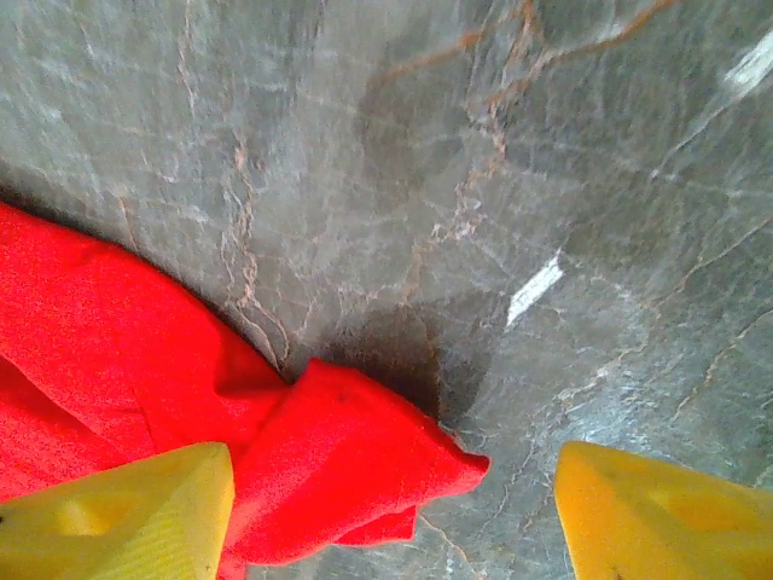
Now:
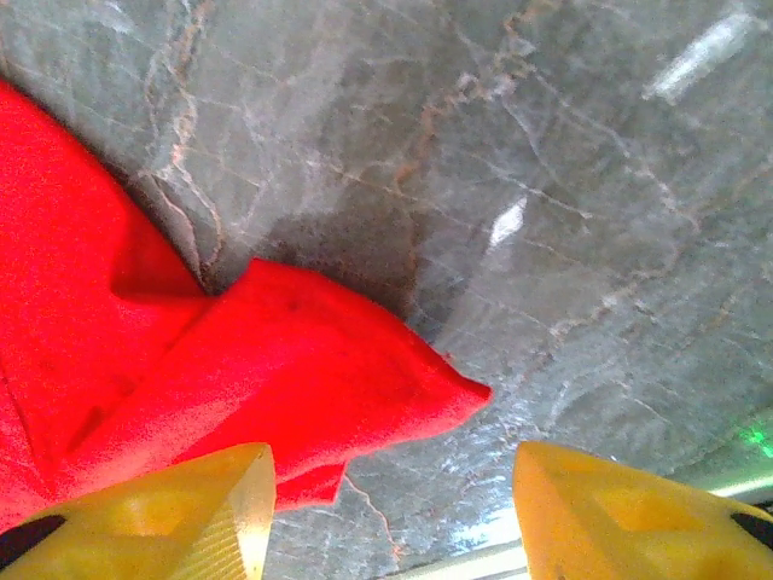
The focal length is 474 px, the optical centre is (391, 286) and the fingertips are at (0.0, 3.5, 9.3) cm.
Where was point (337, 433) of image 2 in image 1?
[388, 491]
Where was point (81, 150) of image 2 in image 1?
[186, 293]
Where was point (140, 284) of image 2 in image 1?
[235, 382]
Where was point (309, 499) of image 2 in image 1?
[390, 537]
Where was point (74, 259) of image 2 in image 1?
[189, 366]
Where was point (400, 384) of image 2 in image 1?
[423, 456]
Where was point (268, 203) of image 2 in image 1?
[316, 317]
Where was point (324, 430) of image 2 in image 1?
[374, 491]
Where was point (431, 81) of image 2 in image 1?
[413, 231]
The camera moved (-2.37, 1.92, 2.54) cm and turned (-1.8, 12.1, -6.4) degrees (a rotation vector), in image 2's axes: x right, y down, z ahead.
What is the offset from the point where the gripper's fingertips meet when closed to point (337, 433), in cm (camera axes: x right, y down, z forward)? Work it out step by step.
Match in image 1: (388, 491)
Lens distortion: small
Without the rotation = (388, 491) rotated by (1.8, -12.1, 6.4) degrees = (264, 472)
Parallax in x = 264 - 337 = -73 px
Pixels from centre = 264 - 391 = -127 px
Depth = (focal length * move right - pixels from centre * move ahead) / parallax = (474 * (-2.37) - (-127) * 2.54) / (-73) = (-1123.38 - (-322.58)) / (-73) = -800.8 / (-73) = 11.0 cm
Right of the camera = (x - centre x) * depth / focal length = (337 - 391) * 11.0 / 474 = -1.3 cm
Down from the camera = (y - centre y) * depth / focal length = (433 - 286) * 11.0 / 474 = 3.4 cm
From the fingertips = (right, down, depth) - fingertips = (-1.3, 3.4, 11.0) - (0.0, 3.5, 9.3) = (-1.3, -0.1, 1.7) cm
Would the fingertips close on that exact spot? maybe
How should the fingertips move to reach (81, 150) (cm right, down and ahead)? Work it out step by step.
Match in image 1: (186, 293)
Lens distortion: small
Without the rotation = (186, 293) rotated by (1.8, -12.1, 6.4) degrees = (54, 246)
Parallax in y = 246 - 150 = 96 px
Pixels from centre = 246 - 286 = -40 px
Depth = (focal length * move down - pixels from centre * move ahead) / parallax = (474 * 1.92 - (-40) * 2.54) / 96 = (910.08 - (-101.6)) / 96 = 1011.68 / 96 = 10.5 cm
Right of the camera = (x - centre x) * depth / focal length = (81 - 391) * 10.5 / 474 = -6.9 cm
Down from the camera = (y - centre y) * depth / focal length = (150 - 286) * 10.5 / 474 = -3.0 cm
From the fingertips = (right, down, depth) - fingertips = (-6.9, -3.0, 10.5) - (0.0, 3.5, 9.3) = (-6.9, -6.5, 1.2) cm
Would the fingertips close on that exact spot? no
